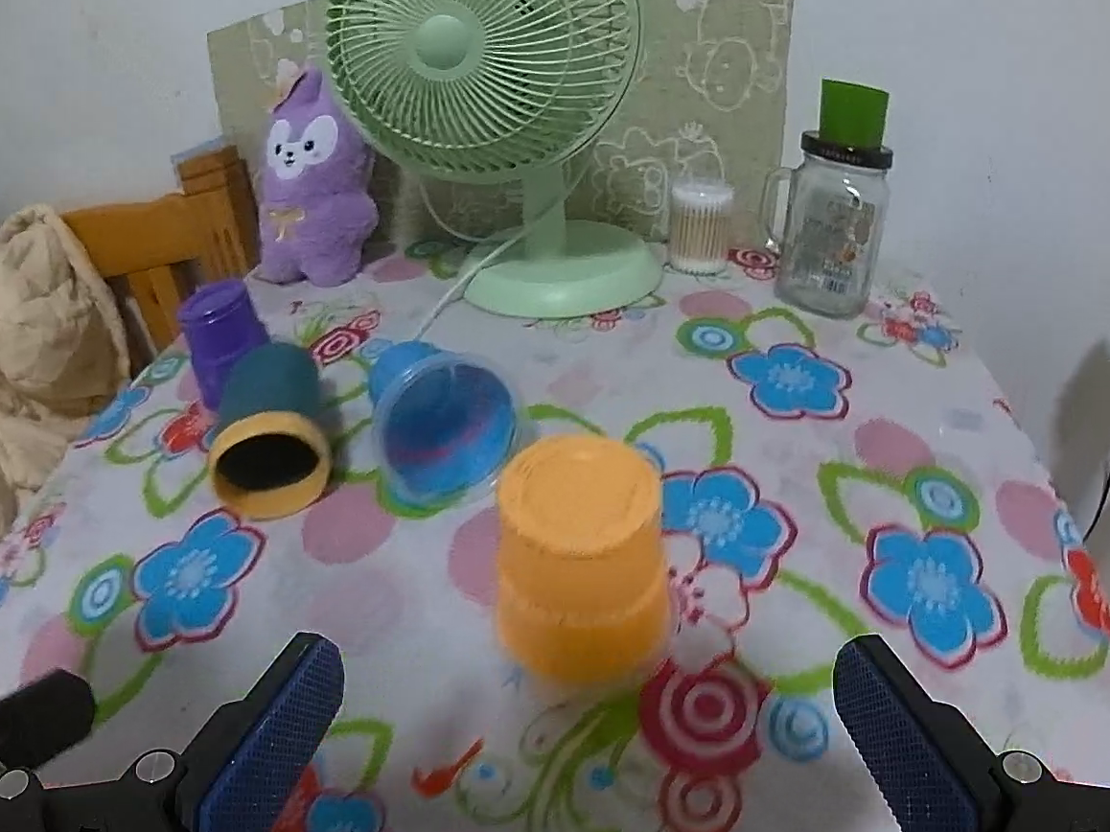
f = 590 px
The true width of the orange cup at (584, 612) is 0.06 m.
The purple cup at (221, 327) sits 0.32 m from the camera.
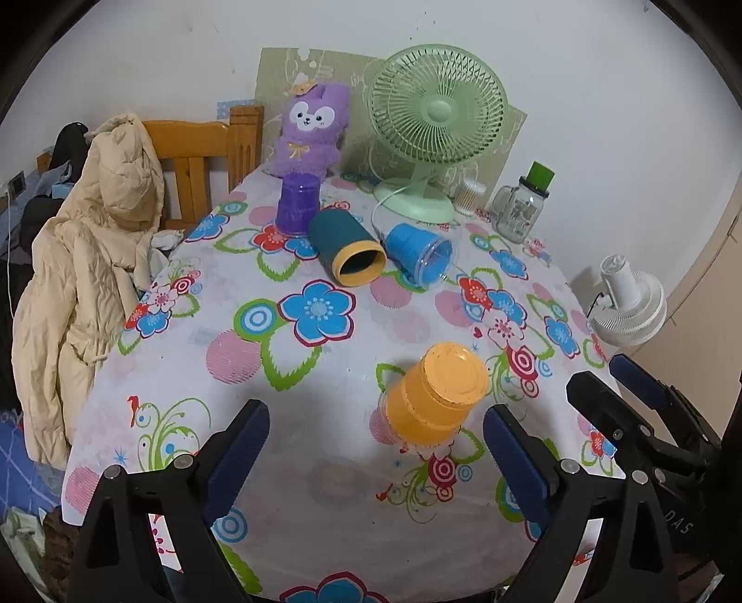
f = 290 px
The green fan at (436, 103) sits 0.31 m from the camera.
